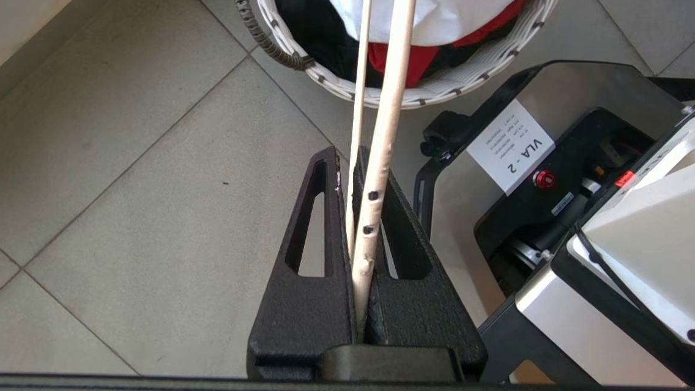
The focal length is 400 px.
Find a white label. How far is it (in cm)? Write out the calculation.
Position in the image: (512, 145)
Endpoints: (486, 172), (536, 121)
Size in pixels = sqrt((536 - 486)^2 + (172 - 121)^2) = 71 px
Actual size: about 10.5 cm
Depth = focal length * actual size / size in pixels = 400 * 10.5 / 71 = 59.2 cm
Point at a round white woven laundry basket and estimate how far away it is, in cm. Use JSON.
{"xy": [455, 81], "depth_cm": 50.4}
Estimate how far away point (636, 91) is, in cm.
60.2
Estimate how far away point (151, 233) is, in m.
0.806
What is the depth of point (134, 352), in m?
0.827
